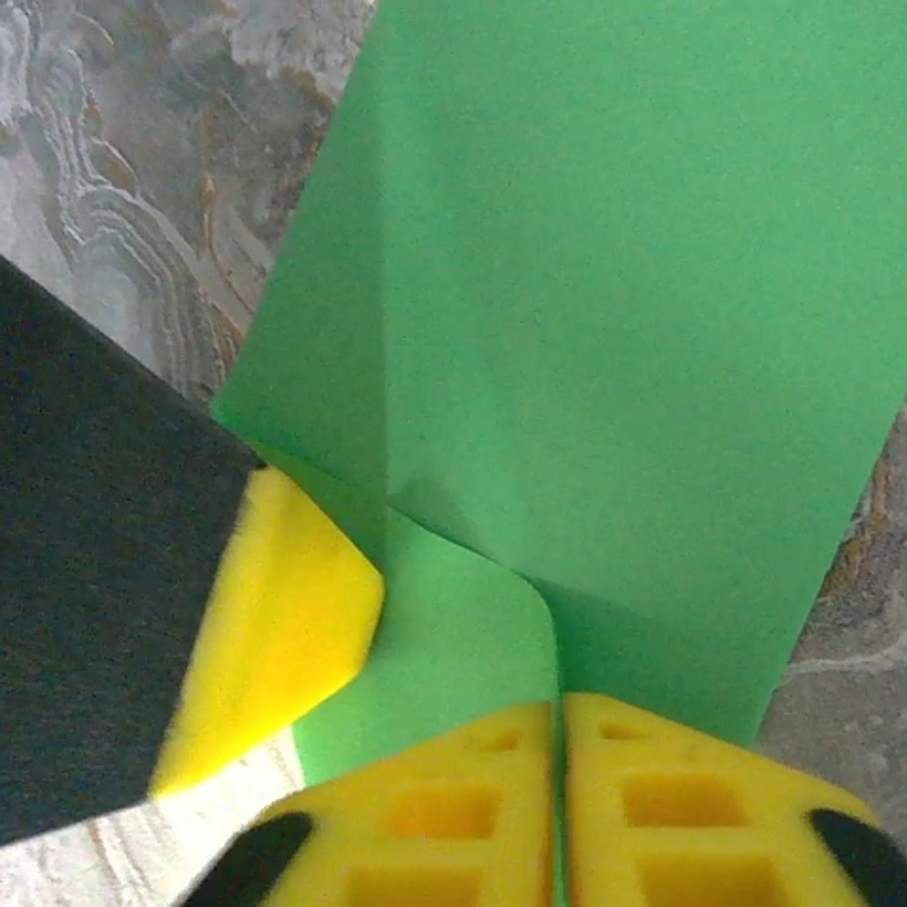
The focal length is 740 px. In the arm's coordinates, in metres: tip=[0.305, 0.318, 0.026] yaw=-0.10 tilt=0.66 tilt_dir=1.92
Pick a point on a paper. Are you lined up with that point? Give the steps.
Paper: at (664, 284)
Spot straight below the gripper: (578, 721)
Gap right in the image ≈ 0.015 m
Gap up in the image ≈ 0.059 m
Image right, in the arm's axes = (cos(yaw), sin(yaw)) = (cos(-0.10), sin(-0.10)) = (0.995, -0.100)
Image up, in the arm's axes = (-sin(yaw), cos(yaw)) = (0.100, 0.995)
Move = gap right × image right + gap up × image up = 0.015 × (0.995, -0.100) + 0.059 × (0.100, 0.995) = (0.021, 0.057) m
New position = tip + move = (0.305, 0.318) + (0.021, 0.057) = (0.326, 0.375) m
Distance to move = √(0.021² + 0.057²) = 0.061 m
Lined up (within 0.02 m)? 0.061 ≥ 0.02, so no
